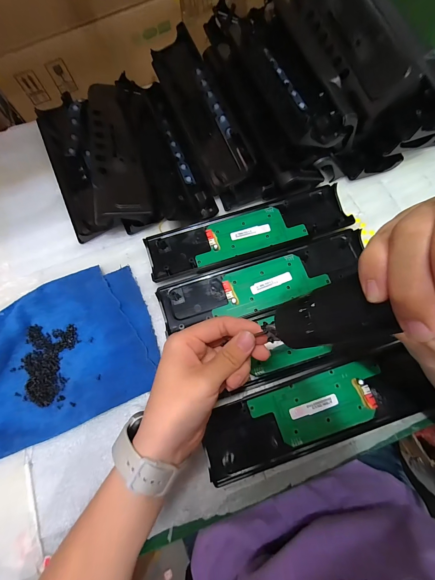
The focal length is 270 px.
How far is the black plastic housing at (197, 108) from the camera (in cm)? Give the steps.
Opposite edges: (169, 45), (238, 184)
True span ≈ 20.8 cm
Span in pixels = sqrt((238 - 169)^2 + (184 - 45)^2) = 155 px
Distance = focal length * true span / span in pixels = 270 * 20.8 / 155 = 36.2 cm
